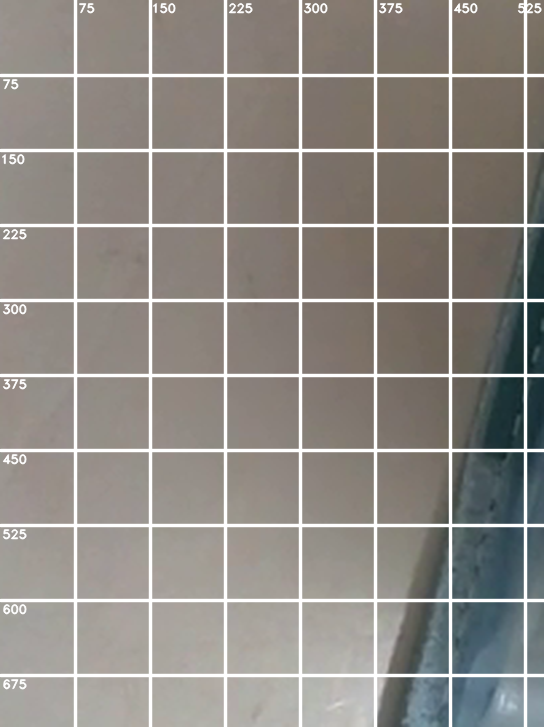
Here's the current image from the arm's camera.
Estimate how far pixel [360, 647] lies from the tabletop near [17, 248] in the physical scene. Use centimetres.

4.3 cm.

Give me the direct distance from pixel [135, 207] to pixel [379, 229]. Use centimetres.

2.0 cm.

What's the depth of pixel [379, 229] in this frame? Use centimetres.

8.8 cm.

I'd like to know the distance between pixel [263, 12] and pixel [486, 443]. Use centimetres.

4.1 cm.

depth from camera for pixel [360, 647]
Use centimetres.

8.9 cm.

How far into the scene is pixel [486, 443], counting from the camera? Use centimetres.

9.0 cm.

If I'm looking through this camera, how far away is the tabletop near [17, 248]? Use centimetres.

8.2 cm.

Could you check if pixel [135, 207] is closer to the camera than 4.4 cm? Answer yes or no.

No.

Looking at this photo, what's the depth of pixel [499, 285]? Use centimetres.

9.1 cm.

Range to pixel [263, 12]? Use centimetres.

8.5 cm.

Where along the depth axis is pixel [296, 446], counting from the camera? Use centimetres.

8.8 cm.

